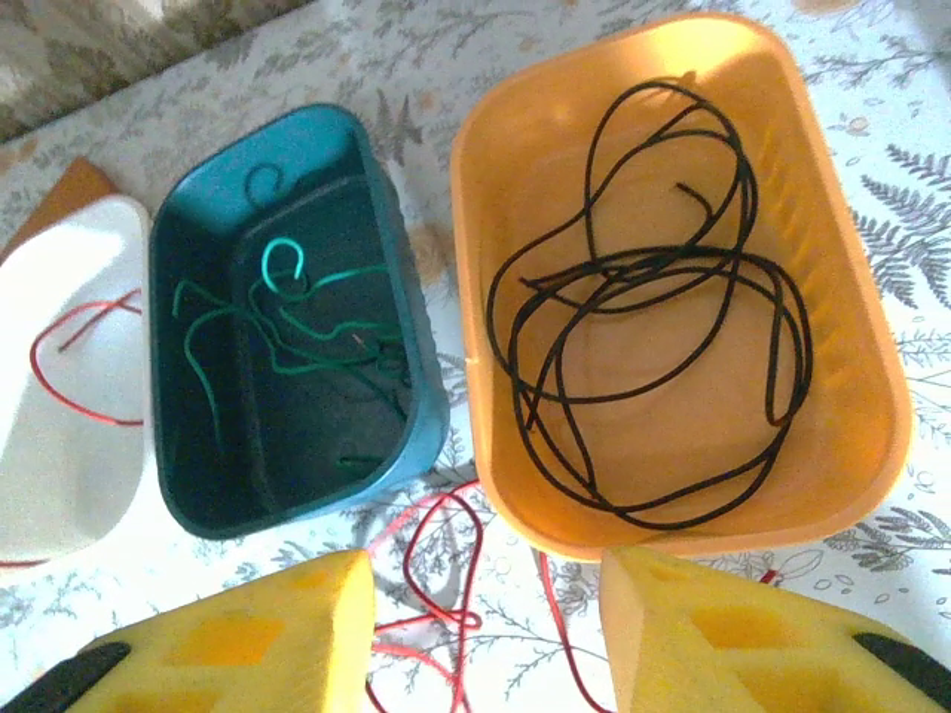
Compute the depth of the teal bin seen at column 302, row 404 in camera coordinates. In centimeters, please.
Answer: The teal bin seen at column 302, row 404 sits about 36.9 centimeters away.
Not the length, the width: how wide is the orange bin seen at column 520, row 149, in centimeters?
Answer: That'd be about 16.3 centimeters.
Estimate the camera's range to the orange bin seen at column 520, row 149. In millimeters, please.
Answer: Roughly 334 millimeters.
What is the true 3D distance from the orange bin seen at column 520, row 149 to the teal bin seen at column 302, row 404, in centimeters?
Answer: Around 20.6 centimeters.
